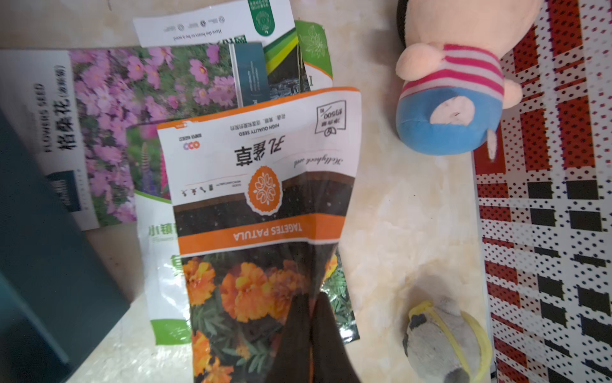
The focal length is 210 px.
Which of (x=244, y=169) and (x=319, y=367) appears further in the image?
(x=244, y=169)

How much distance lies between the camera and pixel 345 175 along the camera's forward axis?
10.3 cm

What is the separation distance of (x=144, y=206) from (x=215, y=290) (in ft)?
0.305

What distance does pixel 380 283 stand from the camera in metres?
0.215

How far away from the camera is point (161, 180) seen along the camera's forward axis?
159 millimetres

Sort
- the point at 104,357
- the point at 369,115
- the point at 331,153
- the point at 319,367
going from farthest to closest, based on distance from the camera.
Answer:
the point at 369,115 > the point at 104,357 > the point at 331,153 > the point at 319,367

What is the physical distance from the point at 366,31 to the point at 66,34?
243 mm

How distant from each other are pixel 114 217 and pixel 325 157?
0.518 ft

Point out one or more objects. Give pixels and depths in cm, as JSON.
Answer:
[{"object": "marigold bag", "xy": [262, 212], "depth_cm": 11.1}]

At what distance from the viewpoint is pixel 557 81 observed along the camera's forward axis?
0.234 metres

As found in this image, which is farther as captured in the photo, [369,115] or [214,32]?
[369,115]

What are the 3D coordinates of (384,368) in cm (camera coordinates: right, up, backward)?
(7.8, -16.7, -21.4)

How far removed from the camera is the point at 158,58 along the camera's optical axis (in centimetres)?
16.0

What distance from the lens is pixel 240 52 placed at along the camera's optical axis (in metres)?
0.172

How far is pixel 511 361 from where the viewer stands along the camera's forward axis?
30.8 centimetres

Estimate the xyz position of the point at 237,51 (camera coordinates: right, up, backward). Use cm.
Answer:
(-5.5, 10.3, -17.1)

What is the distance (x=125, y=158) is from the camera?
0.155m

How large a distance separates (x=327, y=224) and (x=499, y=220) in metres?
0.330
